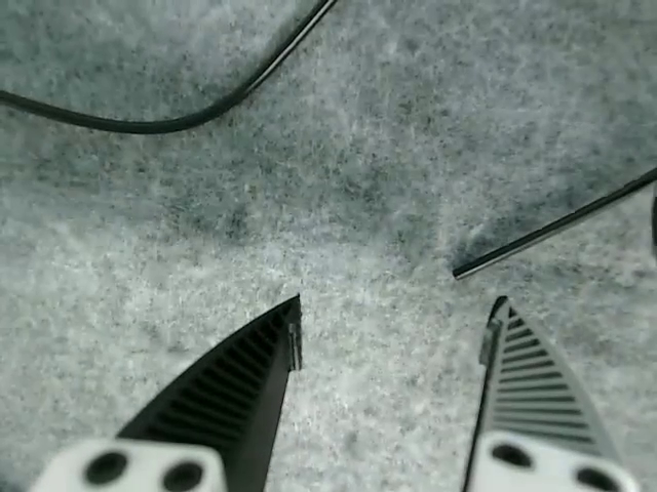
The depth of point 230,33 is 12.7 centimeters.
The z-distance from the camera to point 45,162 is 13.6 centimeters.
The photo places point 134,402 at a depth of 15.9 centimeters.
The camera is separated from point 556,263 by 14.3 centimeters.
In camera coordinates, point 187,321 has a depth of 14.9 centimeters.
The Euclidean distance from point 45,162 to point 556,263 measures 15.6 centimeters.
As far as I can tell, point 590,295 is 14.6 centimeters from the camera.
The depth of point 408,337 is 15.0 centimeters.
